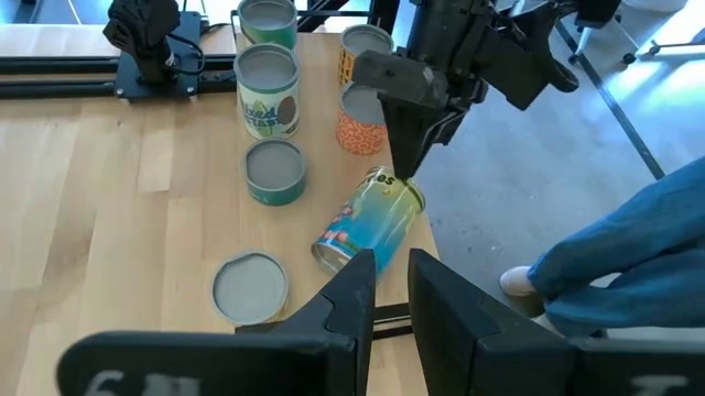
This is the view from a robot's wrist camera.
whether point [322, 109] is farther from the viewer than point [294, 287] yes
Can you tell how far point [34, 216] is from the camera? approximately 0.48 metres
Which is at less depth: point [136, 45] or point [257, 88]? point [257, 88]
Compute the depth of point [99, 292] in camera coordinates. approximately 0.45 metres
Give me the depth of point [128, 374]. approximately 0.04 metres
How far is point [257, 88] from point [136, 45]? approximately 0.30 metres
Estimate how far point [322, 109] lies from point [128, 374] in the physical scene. approximately 0.43 metres
